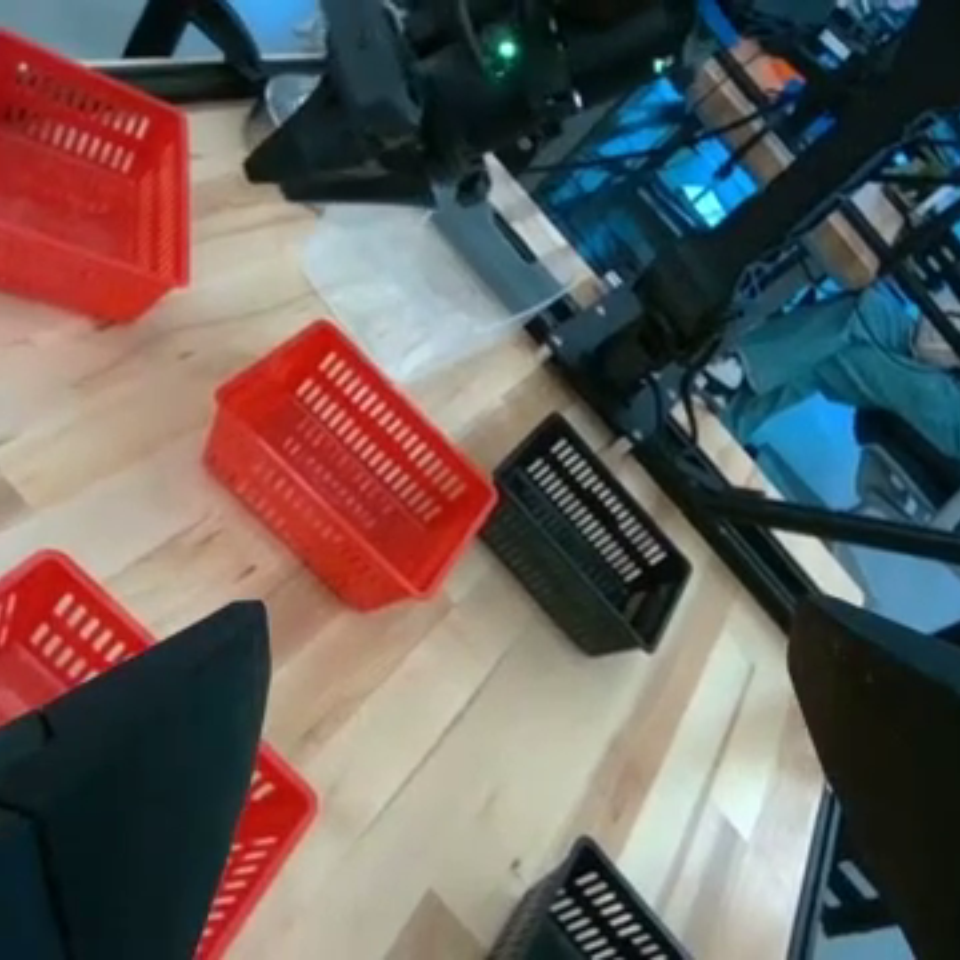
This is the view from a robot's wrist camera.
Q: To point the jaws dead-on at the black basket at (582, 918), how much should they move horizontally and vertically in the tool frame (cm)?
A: 5.7 centimeters to the right, 30.7 centimeters down
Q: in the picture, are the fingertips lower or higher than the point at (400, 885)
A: higher
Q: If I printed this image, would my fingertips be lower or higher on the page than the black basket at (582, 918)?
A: higher
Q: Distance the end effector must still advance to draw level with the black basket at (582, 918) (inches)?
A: 9.7 inches
